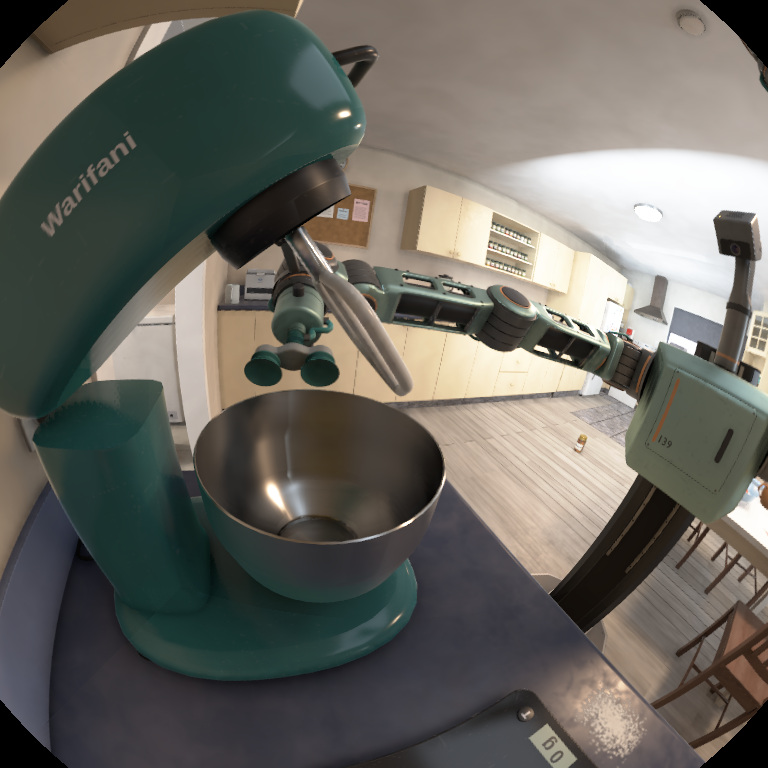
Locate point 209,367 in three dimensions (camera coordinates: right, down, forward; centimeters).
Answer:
(-104.3, -9.9, 158.1)

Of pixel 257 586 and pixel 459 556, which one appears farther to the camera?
pixel 459 556

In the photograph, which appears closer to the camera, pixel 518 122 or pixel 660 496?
pixel 660 496

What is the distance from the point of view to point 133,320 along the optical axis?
0.148 m

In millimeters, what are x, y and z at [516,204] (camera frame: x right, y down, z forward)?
(1625, -2201, 2968)

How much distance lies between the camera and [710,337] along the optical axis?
2.807m

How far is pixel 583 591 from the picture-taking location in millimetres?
664

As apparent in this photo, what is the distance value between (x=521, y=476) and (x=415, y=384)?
1.215 m

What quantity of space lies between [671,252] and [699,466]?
13.097 feet

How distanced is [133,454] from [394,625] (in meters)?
0.265

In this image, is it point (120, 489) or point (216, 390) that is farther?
point (216, 390)

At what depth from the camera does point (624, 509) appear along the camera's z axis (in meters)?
0.601

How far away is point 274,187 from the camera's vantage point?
0.112 metres

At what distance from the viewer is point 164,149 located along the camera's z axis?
71 millimetres

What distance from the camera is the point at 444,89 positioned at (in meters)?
1.105

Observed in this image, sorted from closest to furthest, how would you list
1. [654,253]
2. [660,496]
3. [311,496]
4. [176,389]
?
[311,496] → [660,496] → [176,389] → [654,253]

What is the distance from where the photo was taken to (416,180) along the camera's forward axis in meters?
2.464

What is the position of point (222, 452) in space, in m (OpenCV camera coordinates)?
(-0.152, 0.064, 0.249)

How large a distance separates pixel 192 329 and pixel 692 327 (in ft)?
21.575

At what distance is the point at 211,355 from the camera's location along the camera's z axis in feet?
5.419

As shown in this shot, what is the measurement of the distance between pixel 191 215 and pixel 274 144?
0.046 metres

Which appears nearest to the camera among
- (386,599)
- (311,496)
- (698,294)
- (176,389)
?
(386,599)

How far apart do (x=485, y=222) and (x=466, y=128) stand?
3.688 ft
